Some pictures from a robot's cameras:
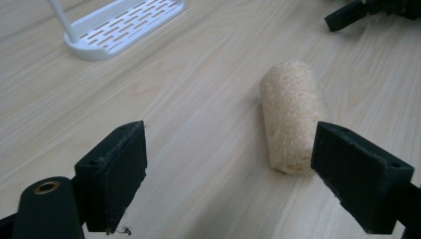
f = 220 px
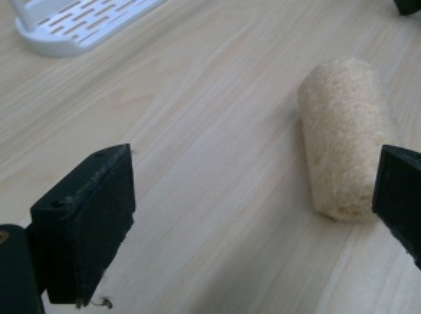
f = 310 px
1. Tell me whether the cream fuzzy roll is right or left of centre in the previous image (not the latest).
right
